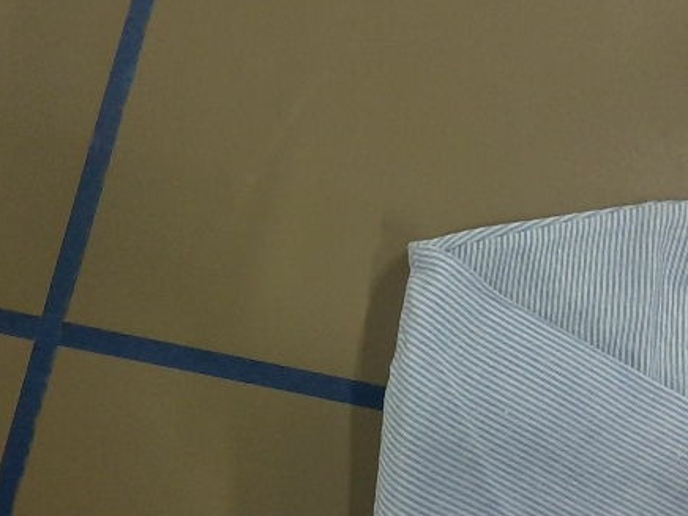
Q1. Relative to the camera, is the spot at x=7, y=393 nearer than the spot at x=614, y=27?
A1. yep

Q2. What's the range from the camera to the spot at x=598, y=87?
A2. 33.6 cm

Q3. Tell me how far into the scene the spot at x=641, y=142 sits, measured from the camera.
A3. 33.1 cm

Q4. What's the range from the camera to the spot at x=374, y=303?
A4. 31.0 cm

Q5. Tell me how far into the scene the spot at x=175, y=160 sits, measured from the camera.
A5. 32.1 cm

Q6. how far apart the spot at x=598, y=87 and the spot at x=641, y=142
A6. 3.2 cm

